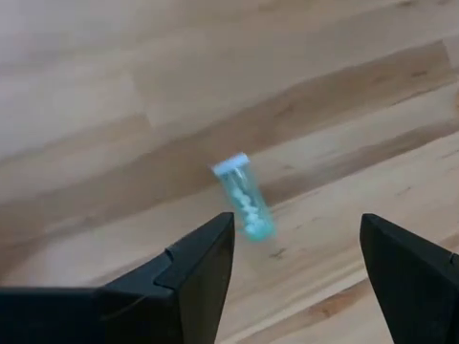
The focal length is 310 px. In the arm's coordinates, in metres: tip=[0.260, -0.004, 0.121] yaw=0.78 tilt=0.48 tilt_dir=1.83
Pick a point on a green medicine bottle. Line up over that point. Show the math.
Green medicine bottle: pixel (243, 195)
Going straight down, the gripper lands at: (244, 208)
Gap right in the picture ~ -0.001 m
Gap up in the picture ~ 0.011 m
Picture right, in the arm's axes = (cos(yaw), sin(yaw)) = (cos(0.78), sin(0.78)) = (0.711, 0.703)
Picture up, in the arm's axes = (-sin(yaw), cos(yaw)) = (-0.703, 0.711)
Move = gap right * picture right + gap up * picture up = -0.001 * (0.711, 0.703) + 0.011 * (-0.703, 0.711) = (-0.008, 0.007) m
Goal = tip + move = (0.260, -0.004) + (-0.008, 0.007) = (0.252, 0.003) m
Distance to move = sqrt((-0.008)**2 + 0.007**2) = 0.011 m
Lined up already (within 0.02 m)? 0.011 < 0.02, so yes
